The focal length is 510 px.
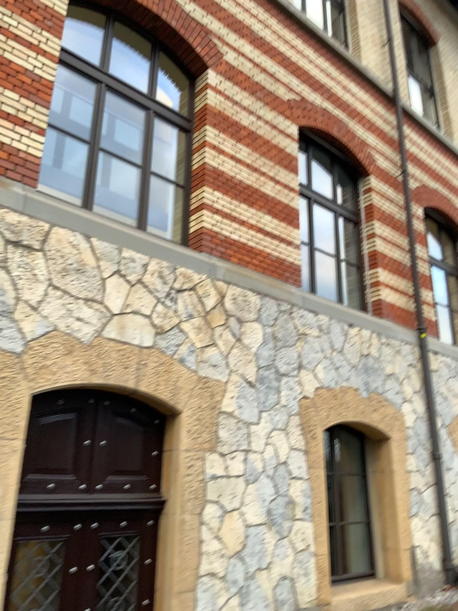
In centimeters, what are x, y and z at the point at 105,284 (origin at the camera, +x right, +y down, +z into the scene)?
(-102, -12, 421)

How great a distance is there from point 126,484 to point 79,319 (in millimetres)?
1428

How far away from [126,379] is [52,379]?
620 millimetres

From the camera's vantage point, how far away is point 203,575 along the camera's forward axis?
13.6 ft

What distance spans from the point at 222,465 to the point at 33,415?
1.71 meters

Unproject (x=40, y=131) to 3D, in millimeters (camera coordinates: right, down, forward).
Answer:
(-1589, -1422, 4301)

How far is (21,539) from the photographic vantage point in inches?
139

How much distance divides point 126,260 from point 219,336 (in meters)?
1.18

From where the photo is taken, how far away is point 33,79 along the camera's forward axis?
171 inches

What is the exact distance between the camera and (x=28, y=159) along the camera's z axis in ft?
13.7

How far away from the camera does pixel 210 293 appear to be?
496 cm

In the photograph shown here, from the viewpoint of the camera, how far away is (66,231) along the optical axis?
4.07 metres

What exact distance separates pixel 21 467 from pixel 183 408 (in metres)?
1.39

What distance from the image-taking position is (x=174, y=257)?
189 inches

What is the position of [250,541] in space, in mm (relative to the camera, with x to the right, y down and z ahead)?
(201, 2180, 4559)

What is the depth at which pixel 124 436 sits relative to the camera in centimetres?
429

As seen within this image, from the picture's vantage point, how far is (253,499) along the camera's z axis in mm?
4695
